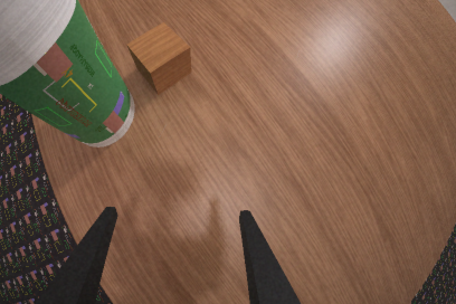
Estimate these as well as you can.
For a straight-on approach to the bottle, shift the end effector six centimetres left and nine centimetres up.
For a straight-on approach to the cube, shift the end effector two centimetres left and five centimetres up.
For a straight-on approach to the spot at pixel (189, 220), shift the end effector zero centimetres right and six centimetres down.
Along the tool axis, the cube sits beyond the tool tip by eleven centimetres.
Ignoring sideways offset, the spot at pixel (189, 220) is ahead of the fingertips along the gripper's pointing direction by five centimetres.
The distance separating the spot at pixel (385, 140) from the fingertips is twenty-five centimetres.
